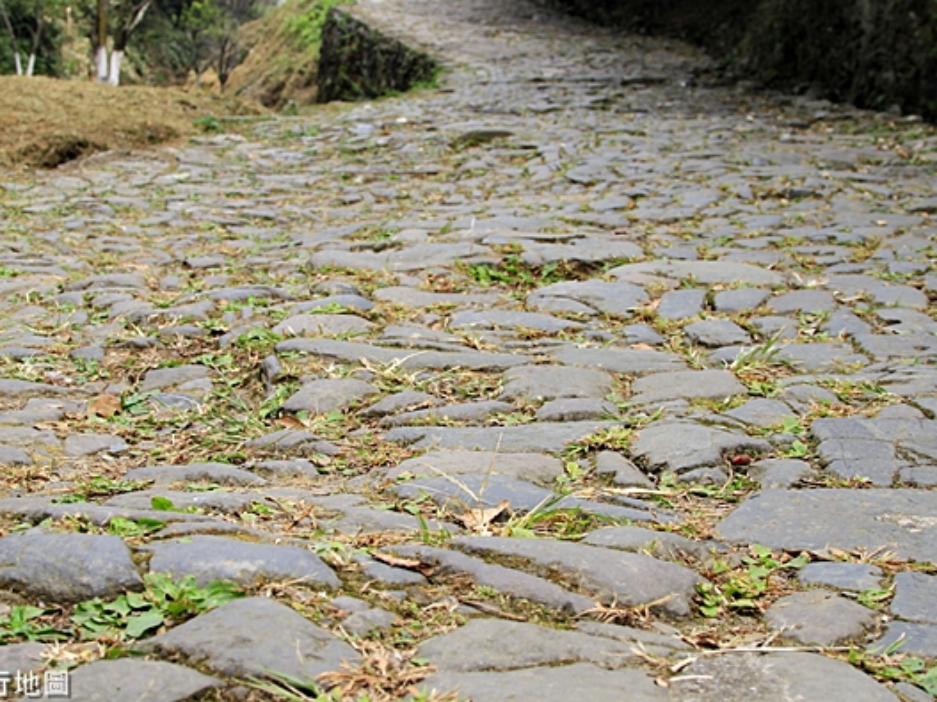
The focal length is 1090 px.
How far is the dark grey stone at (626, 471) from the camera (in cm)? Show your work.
Edges: (595, 455), (650, 487)
Actual span ~ 15.7 cm
Span in the image = sqrt((650 - 595)**2 + (487 - 455)**2) = 64 px
Distance = focal length * actual span / span in the image = 1090 * 15.7 / 64 = 267.4 cm
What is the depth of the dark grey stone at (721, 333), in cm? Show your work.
Edges: (685, 333), (748, 333)
Actual span ~ 23.2 cm
Span in the image = 748 - 685 = 63 px
Distance = focal length * actual span / span in the image = 1090 * 23.2 / 63 = 401.4 cm
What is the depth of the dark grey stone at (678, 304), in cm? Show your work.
Edges: (658, 305), (704, 303)
Actual span ~ 18.5 cm
Span in the image = sqrt((704 - 658)**2 + (305 - 303)**2) = 46 px
Distance = focal length * actual span / span in the image = 1090 * 18.5 / 46 = 438.4 cm
